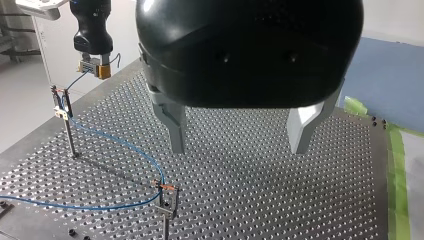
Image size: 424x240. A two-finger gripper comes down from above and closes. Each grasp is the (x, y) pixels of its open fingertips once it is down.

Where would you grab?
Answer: [[47, 108], [76, 95]]

